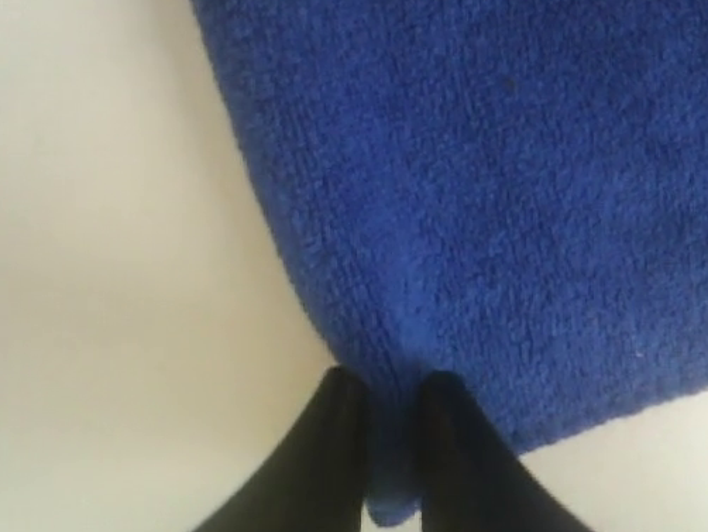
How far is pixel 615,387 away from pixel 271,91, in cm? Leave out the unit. 8.6
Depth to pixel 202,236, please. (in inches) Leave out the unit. 5.2
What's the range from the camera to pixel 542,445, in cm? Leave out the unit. 14.0
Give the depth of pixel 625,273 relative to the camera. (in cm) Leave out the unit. 13.2
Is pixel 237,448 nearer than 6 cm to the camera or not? No
